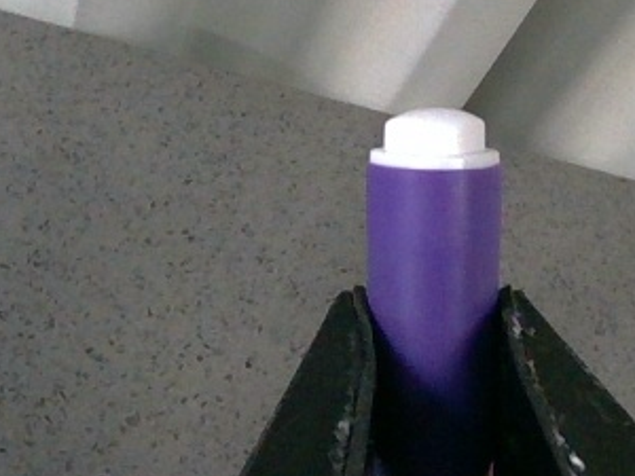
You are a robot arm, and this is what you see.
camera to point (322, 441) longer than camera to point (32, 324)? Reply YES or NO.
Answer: NO
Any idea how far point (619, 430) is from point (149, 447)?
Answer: 20 cm
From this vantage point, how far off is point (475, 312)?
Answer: 9 cm
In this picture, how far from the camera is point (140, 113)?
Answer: 35 cm
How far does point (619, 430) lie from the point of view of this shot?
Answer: 8 cm
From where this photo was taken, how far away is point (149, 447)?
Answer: 26 cm
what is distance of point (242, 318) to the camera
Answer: 30 cm
